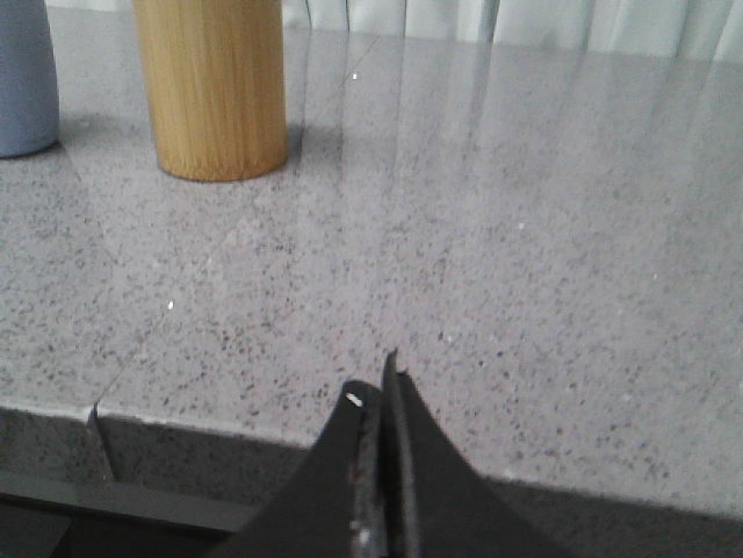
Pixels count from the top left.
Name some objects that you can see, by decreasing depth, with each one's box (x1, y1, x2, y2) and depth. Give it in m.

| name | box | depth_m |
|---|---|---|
| blue cylinder | [0, 0, 59, 157] | 0.344 |
| orange cylinder | [134, 0, 287, 181] | 0.304 |

